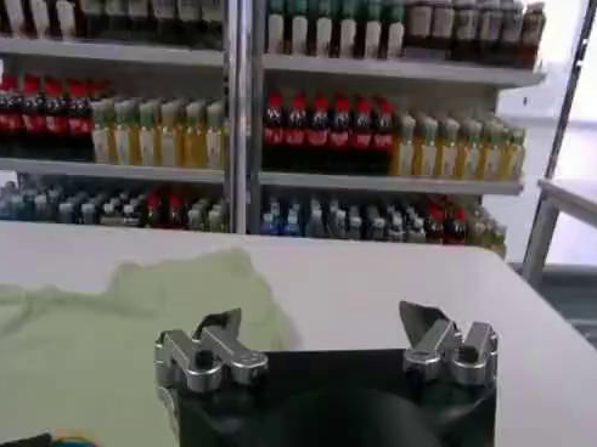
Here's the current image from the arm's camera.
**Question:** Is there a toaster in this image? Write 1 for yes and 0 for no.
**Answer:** 0

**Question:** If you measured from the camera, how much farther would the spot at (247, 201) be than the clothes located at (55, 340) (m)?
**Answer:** 0.96

